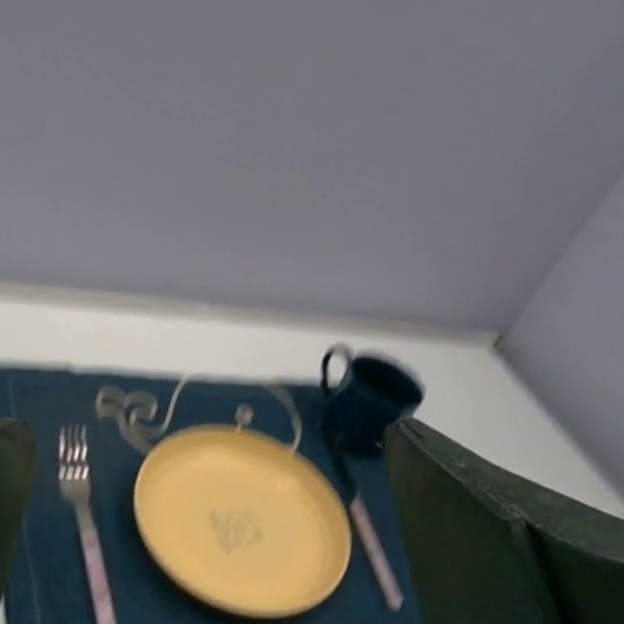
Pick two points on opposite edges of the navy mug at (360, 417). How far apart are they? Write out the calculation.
True size ≈ 11.4 cm
Edge pixels: (349, 452), (379, 357)
Size in pixels = √((379 - 349)² + (452 - 357)²) = 100 px
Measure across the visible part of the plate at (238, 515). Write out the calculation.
True size ≈ 19.7 cm
Edge pixels: (140, 470), (343, 572)
Size in pixels = √((343 - 140)² + (572 - 470)²) = 227 px
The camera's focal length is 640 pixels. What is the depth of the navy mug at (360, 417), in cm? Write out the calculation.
Depth = focal length · true size / size in pixels = 640 · 11.4 / 100 = 73.0 cm
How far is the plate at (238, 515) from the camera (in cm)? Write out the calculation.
Depth = focal length · true size / size in pixels = 640 · 19.7 / 227 = 55.5 cm
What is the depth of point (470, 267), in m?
0.960
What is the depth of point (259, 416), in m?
0.706
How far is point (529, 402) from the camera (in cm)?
94.0
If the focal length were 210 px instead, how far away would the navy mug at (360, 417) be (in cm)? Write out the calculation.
Depth = focal length · true size / size in pixels = 210 · 11.4 / 100 = 23.9 cm
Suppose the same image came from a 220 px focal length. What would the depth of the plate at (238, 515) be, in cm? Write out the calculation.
Depth = focal length · true size / size in pixels = 220 · 19.7 / 227 = 19.1 cm
